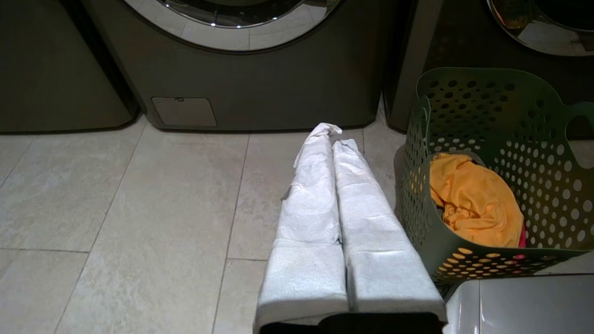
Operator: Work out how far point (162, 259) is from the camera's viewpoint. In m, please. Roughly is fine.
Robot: 0.86
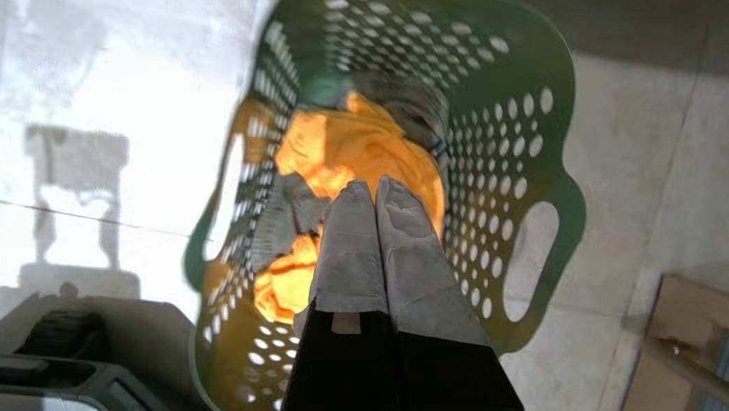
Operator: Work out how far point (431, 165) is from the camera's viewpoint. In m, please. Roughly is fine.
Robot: 0.59
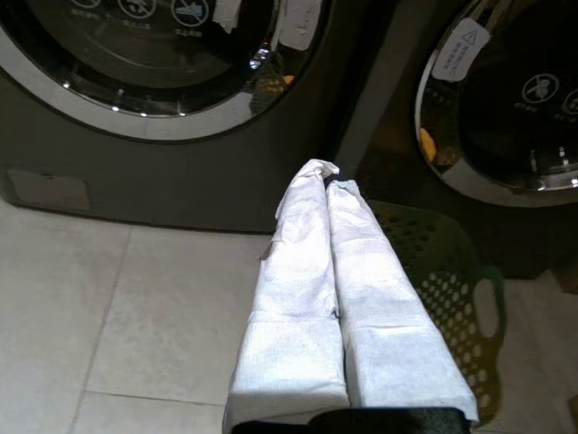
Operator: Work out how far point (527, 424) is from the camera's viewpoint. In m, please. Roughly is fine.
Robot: 1.02
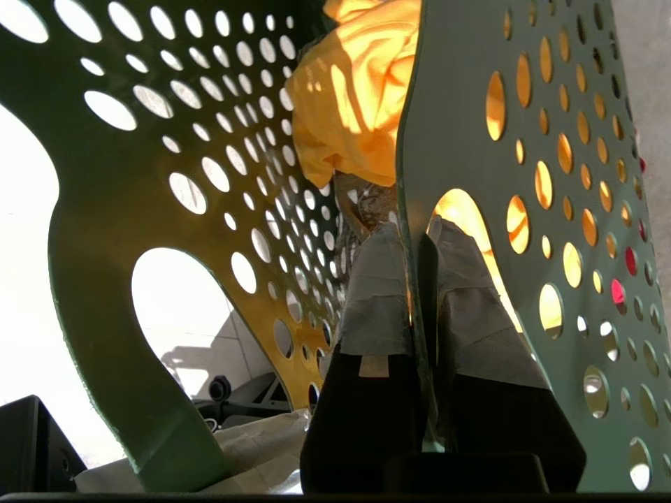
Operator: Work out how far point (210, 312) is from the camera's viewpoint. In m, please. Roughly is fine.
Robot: 0.73
